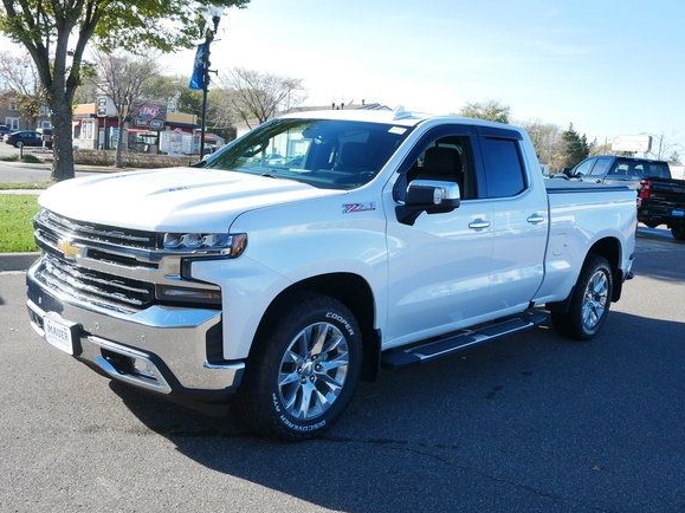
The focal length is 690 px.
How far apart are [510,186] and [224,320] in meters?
2.96

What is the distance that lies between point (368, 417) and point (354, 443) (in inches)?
16.6

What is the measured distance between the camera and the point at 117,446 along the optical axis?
149 inches

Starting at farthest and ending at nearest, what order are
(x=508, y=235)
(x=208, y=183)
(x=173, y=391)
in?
(x=508, y=235)
(x=208, y=183)
(x=173, y=391)

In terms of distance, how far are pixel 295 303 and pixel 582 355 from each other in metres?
3.57

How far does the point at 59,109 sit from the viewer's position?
19.0 metres

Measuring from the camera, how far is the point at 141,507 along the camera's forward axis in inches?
126

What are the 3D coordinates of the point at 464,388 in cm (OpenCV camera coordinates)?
(92, 100, 518)

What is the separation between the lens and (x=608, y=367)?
6.00 m

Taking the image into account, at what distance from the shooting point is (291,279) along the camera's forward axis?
3696mm

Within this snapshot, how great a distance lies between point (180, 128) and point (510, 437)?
68.6m

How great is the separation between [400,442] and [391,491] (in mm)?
610

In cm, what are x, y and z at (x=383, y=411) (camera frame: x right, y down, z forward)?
(28, 104, 458)

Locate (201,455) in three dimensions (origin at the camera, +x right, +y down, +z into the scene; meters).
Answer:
(-0.77, 1.09, 3.76)

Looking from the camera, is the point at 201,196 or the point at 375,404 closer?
the point at 201,196

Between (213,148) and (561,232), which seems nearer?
(561,232)

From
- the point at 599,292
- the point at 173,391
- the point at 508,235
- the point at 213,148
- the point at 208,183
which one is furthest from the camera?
the point at 213,148

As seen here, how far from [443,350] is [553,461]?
103 cm

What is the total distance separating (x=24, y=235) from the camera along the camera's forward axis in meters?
9.45

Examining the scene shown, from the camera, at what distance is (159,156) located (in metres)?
48.7

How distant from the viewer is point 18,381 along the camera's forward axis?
4641mm

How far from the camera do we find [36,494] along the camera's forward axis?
10.6ft

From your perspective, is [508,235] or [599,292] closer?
[508,235]
